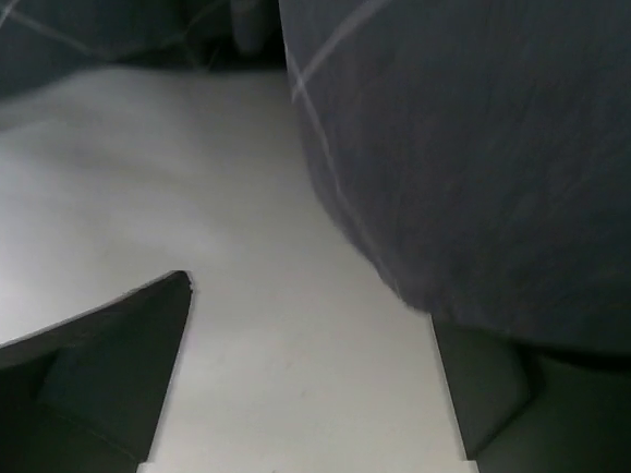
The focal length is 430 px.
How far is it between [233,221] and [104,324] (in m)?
0.195

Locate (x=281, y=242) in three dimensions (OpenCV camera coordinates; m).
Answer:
(-0.023, 0.004, 0.299)

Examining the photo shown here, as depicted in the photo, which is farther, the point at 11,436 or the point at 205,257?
the point at 205,257

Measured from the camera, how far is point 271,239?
0.974 feet

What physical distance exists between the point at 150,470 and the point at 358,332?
0.149 metres

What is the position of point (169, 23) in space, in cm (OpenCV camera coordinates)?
(-10.6, -15.4, 30.6)

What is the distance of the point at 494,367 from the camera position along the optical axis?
0.296ft

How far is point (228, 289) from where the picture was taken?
27.2 centimetres

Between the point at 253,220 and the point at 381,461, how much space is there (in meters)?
0.179

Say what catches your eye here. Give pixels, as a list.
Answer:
- dark grey pillowcase (494, 129)

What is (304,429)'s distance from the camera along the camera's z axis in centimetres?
26.0

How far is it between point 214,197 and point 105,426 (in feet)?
0.684

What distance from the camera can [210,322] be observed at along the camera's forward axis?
26.1cm

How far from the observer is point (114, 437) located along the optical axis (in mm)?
98

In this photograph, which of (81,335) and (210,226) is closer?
(81,335)

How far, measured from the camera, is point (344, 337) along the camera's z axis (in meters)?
0.294

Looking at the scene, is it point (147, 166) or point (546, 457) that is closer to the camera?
point (546, 457)

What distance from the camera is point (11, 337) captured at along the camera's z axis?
21.7 cm
